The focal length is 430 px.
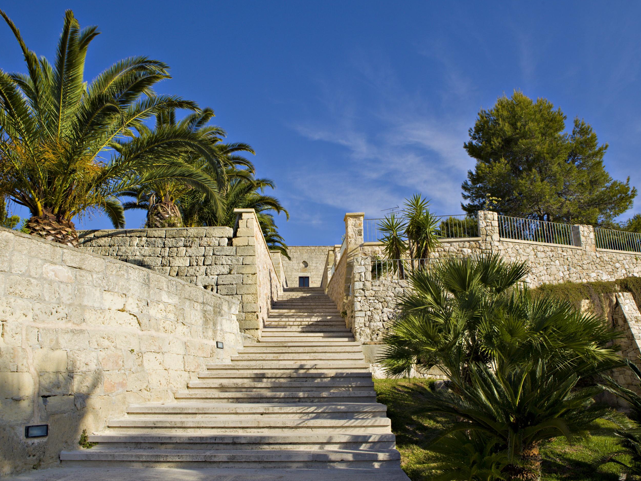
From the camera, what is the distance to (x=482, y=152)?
22.3m

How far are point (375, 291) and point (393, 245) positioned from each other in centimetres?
180

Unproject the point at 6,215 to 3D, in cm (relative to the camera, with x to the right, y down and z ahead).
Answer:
(-623, -49, 878)

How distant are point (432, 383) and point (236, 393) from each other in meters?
4.68

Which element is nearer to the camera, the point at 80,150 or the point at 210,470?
the point at 210,470

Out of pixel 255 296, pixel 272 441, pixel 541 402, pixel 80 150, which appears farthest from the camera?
pixel 255 296

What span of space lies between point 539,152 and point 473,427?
19.3 metres

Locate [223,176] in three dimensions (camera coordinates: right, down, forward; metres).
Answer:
(-1.96, -1.29, 8.84)

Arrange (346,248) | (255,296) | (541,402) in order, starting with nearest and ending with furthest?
1. (541,402)
2. (255,296)
3. (346,248)

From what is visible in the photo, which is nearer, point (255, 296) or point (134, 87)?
point (134, 87)

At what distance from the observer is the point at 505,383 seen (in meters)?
4.67

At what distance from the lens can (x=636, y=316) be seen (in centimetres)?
1127

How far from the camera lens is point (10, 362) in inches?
176

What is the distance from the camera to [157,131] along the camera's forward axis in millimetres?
8648

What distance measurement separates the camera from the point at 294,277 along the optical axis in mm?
29811

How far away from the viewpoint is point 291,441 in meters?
5.48

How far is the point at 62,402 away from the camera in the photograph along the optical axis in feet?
16.5

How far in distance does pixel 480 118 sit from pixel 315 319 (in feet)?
53.1

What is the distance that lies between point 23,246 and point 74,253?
0.69 m

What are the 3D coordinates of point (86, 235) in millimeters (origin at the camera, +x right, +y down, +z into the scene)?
(-6338, -142, 11931)

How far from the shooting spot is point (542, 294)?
40.6 ft

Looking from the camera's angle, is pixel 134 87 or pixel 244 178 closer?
pixel 134 87

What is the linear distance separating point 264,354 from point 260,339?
3.82 ft
